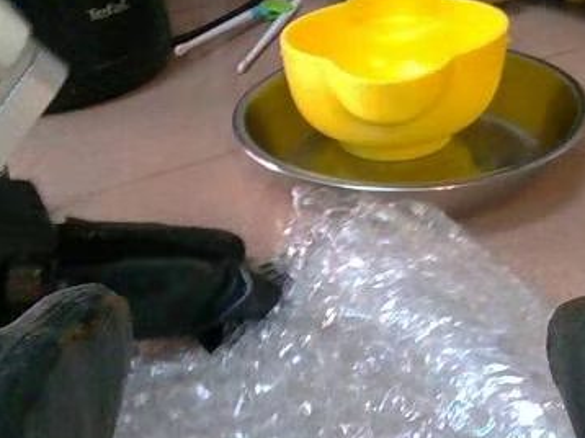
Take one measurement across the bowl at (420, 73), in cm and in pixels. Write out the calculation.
Physical size ≈ 9.8 cm
Edges: (286, 73), (500, 73)
Size in the image = 500 - 286 = 214 px
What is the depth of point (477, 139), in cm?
32.8
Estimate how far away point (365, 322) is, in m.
0.184
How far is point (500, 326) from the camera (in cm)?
17.1
